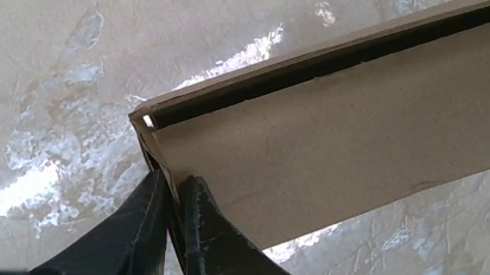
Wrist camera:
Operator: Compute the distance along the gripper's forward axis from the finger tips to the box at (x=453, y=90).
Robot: 2.3 cm
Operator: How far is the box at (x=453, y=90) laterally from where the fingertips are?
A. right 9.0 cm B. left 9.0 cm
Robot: A
